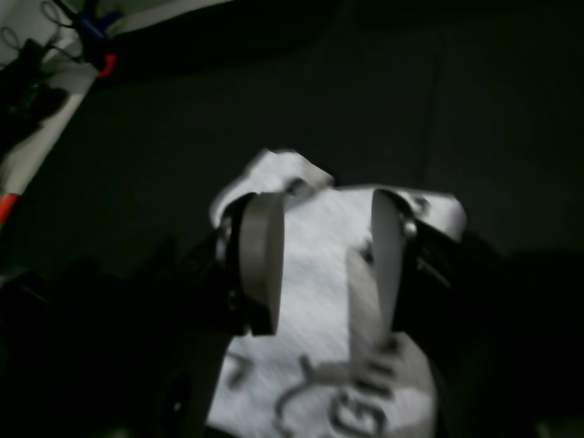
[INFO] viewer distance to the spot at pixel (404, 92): 32.8 centimetres
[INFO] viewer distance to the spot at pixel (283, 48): 44.6 centimetres
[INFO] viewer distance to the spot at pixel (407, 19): 37.5 centimetres
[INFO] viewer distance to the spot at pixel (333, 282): 25.3 centimetres
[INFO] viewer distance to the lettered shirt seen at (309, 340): 24.0 centimetres
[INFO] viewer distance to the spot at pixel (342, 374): 22.2 centimetres
